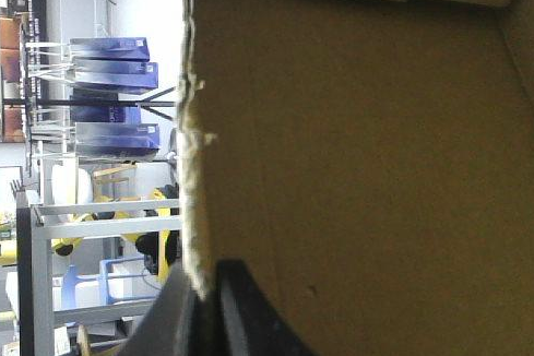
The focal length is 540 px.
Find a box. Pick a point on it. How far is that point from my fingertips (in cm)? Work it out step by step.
Where the fingertips would meet: at (209, 300), depth ≈ 12.0 cm
Box: at (83, 48), depth ≈ 245.3 cm
Forward = object depth - fingertip depth = 245.3 - 12.0 = 233.3 cm
Right of the fingertips ≈ -53.8 cm
Down from the fingertips ≈ -53.2 cm
Straight-line distance = sqrt(forward^2 + right^2 + down^2) = sqrt(233.3^2 + (-53.8)^2 + (-53.2)^2) = 245.3 cm
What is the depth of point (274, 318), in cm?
9.0
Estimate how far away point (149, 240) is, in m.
3.628
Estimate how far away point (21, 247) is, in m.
1.787
